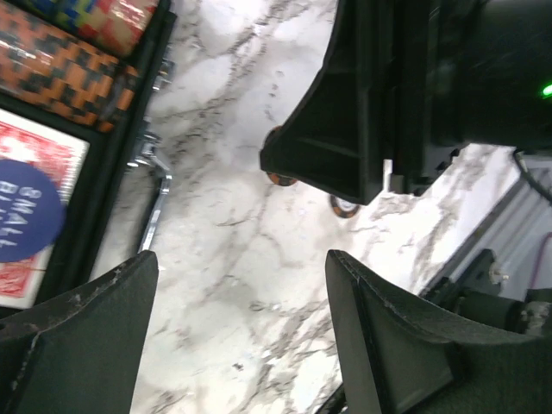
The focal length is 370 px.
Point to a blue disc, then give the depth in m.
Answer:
[3,210], 0.166 m

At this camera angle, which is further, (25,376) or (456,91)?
(456,91)

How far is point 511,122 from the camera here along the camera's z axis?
0.454ft

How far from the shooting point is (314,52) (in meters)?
0.322

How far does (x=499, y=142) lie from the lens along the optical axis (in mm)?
149

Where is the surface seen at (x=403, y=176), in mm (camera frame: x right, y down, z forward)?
(54, -13, 161)

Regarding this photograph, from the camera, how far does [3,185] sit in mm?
166

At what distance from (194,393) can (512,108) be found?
254 mm

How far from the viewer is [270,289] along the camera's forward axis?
0.299 m

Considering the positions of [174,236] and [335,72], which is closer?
[335,72]

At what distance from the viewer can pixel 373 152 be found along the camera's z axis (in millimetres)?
160

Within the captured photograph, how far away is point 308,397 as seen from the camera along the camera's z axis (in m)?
0.326

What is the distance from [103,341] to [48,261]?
0.374 feet

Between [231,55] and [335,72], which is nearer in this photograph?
[335,72]

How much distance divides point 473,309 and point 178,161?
14.53 inches

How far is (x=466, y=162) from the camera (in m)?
0.472

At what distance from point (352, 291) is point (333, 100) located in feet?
0.325

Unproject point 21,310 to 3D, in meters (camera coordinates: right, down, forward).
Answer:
(-0.126, 0.051, 0.179)
